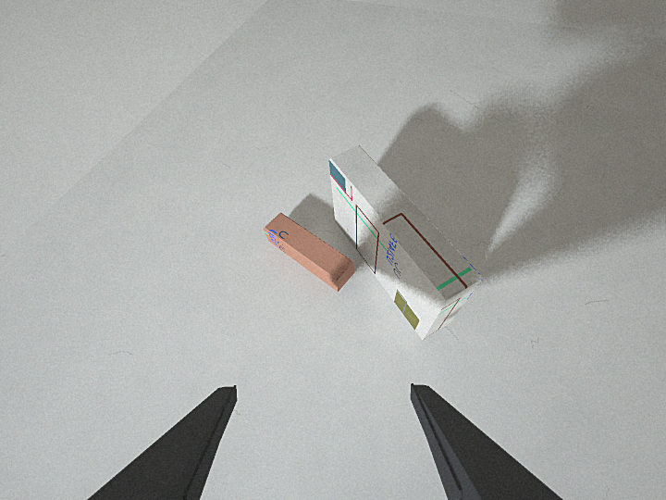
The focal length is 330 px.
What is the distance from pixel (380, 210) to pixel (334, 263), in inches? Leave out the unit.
1.7
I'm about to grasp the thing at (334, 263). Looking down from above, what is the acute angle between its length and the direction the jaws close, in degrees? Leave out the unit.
40
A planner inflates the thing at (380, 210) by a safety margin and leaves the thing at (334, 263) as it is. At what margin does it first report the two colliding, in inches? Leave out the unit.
0.3
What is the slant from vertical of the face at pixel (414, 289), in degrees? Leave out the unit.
0
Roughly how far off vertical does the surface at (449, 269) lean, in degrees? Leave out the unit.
90
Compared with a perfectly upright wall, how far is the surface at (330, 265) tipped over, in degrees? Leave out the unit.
90
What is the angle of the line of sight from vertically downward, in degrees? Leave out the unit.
31
